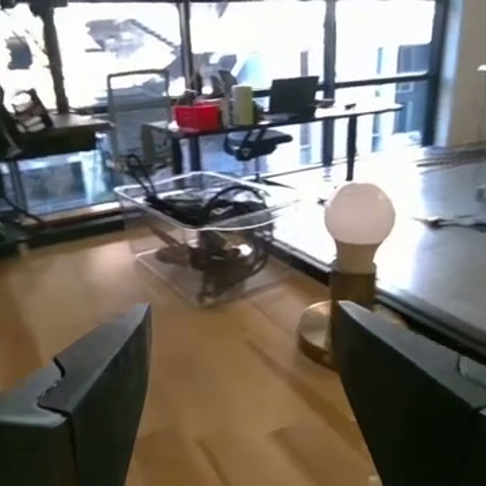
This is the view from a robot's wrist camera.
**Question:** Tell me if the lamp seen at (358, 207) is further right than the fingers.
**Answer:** yes

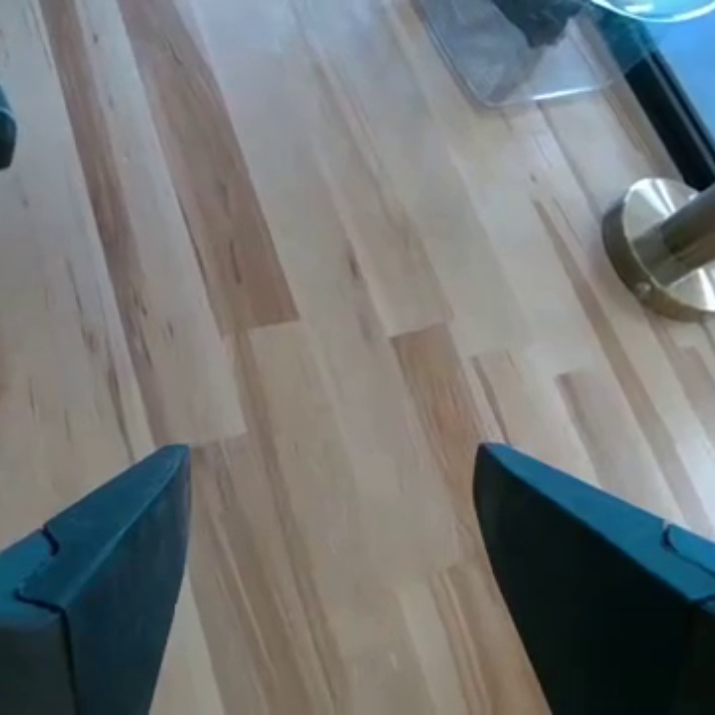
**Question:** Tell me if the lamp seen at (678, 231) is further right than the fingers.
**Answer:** yes

